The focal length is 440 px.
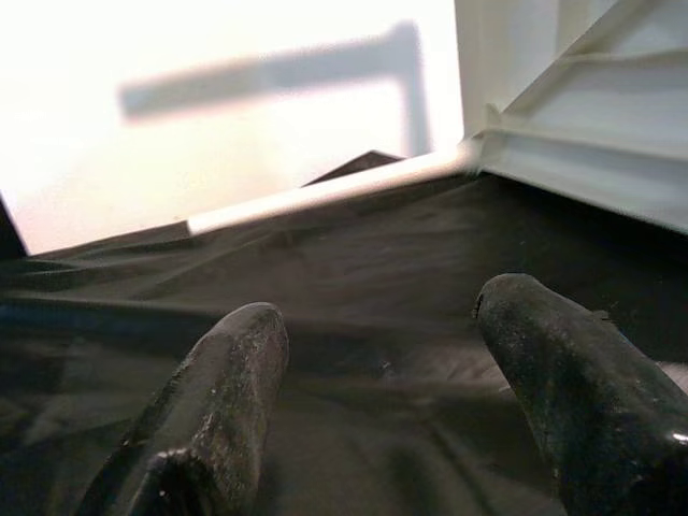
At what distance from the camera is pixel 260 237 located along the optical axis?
1.633 ft

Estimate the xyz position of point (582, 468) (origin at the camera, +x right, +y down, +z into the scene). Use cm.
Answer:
(3.5, 3.2, 6.6)

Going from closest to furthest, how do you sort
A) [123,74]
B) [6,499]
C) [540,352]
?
1. [540,352]
2. [6,499]
3. [123,74]

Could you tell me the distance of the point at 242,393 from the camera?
0.070 metres

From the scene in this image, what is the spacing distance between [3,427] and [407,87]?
1.718ft

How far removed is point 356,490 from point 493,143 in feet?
1.281

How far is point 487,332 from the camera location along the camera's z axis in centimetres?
9.8

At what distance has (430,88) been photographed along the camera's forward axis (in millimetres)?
569

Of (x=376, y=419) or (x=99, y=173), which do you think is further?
(x=99, y=173)

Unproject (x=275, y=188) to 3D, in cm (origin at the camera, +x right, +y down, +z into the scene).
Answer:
(-9.1, -8.5, 54.2)

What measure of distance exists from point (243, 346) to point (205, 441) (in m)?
0.020

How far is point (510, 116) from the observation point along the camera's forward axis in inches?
17.15

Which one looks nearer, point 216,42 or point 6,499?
point 6,499

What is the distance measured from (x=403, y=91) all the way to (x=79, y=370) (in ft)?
1.542

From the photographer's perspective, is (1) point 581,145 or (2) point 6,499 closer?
(2) point 6,499

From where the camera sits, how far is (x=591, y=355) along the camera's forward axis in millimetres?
66

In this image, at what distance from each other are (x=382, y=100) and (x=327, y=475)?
1.546 ft

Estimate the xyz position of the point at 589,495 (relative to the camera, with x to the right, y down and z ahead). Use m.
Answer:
(0.036, 0.035, 0.065)

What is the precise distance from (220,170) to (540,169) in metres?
0.350

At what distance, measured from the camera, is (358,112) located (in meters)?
0.555

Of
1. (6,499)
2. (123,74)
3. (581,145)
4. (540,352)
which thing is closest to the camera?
(540,352)

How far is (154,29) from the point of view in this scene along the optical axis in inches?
18.30

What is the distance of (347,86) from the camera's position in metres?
0.544
